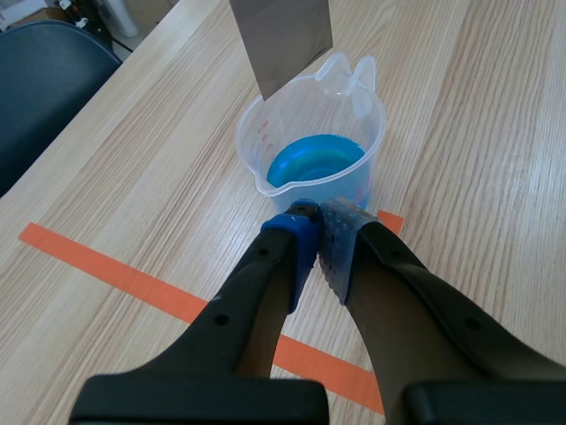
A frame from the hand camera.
1. Which is the closer of the two, pixel (332, 160) or pixel (546, 22)? Answer in a sentence.
Between pixel (332, 160) and pixel (546, 22), the lens is nearest to pixel (332, 160).
2. Looking at this photo, what's the depth of pixel (379, 245) in cm? Answer in a sentence.
Measured from the camera, pixel (379, 245) is 9.6 cm away.
3. Which of pixel (438, 351) and pixel (166, 320) is at the front, depth-wise? Answer in a sentence.
Of pixel (438, 351) and pixel (166, 320), the lower depth value goes to pixel (438, 351).
4. Estimate the distance between the camera and pixel (8, 124). Report lengths in cm. Answer in a sentence.
The camera depth at pixel (8, 124) is 44.2 cm.
5. need distance pixel (332, 160) to pixel (379, 245)
Report lengths in cm. Answer in a sentence.
The real-world distance between pixel (332, 160) and pixel (379, 245) is approximately 17.7 cm.
6. How far is pixel (261, 339) from me, looking through this camera in cm? Answer in a sentence.
From where the picture was taken, pixel (261, 339) is about 7.9 cm away.
7. Length of the straight line joining pixel (438, 351) and pixel (261, 339) in cm? Answer in a sentence.
The actual distance between pixel (438, 351) and pixel (261, 339) is close to 3.7 cm.
